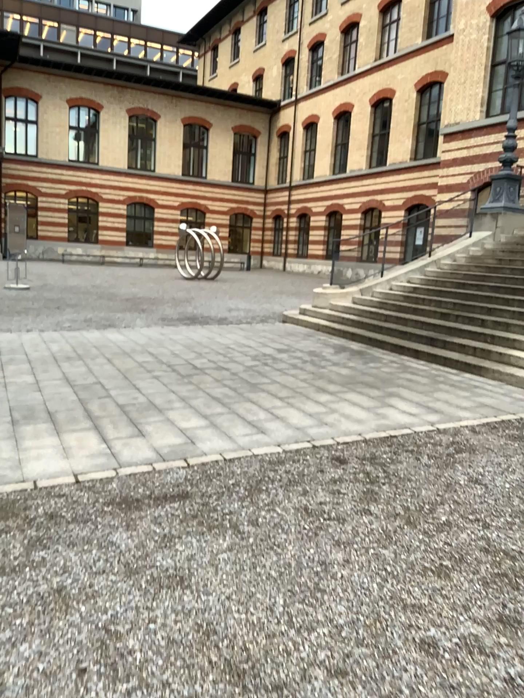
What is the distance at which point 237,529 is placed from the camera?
10.2 ft

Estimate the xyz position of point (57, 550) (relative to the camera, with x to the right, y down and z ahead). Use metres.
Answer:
(-0.99, 1.02, 2.84)

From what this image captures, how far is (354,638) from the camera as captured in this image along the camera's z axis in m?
2.26

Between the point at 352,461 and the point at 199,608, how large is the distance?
2.01m

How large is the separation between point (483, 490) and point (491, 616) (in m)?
1.34

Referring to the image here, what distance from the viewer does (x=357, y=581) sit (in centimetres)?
264

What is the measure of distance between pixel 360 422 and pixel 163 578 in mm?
2702

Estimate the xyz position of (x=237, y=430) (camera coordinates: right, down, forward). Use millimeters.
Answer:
(-187, 714, 4656)

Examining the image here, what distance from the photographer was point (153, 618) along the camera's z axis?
233 centimetres

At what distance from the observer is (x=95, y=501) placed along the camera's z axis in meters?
3.40

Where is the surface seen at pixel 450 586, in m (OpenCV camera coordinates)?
(0.85, 1.10, 2.63)

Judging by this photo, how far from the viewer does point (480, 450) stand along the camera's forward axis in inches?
174

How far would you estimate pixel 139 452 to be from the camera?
13.6 ft

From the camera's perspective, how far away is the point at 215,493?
356 cm

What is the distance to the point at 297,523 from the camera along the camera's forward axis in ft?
10.5

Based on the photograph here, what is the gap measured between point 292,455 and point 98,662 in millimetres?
2345
